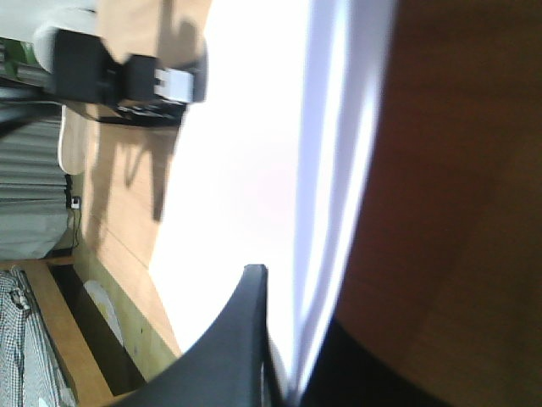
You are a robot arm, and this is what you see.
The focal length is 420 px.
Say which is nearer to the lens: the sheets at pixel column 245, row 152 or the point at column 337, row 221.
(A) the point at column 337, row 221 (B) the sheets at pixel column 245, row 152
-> (A)
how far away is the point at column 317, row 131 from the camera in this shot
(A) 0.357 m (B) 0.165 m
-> (B)
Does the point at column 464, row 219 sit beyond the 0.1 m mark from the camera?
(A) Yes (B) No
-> (A)
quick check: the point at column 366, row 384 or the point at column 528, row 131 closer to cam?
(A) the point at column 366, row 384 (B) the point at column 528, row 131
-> (A)
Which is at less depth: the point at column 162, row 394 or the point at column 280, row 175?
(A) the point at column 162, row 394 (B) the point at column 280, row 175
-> (A)
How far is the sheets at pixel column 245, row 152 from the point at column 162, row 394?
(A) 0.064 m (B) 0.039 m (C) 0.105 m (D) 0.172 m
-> (D)
